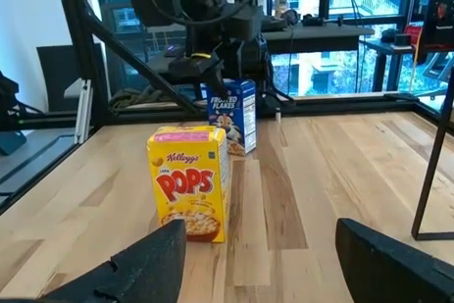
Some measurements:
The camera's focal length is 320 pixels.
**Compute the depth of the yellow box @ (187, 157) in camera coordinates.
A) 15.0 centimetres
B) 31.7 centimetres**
B

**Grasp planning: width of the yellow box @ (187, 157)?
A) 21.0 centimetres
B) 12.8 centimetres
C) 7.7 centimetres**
C

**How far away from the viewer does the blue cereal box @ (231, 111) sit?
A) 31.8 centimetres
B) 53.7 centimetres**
B

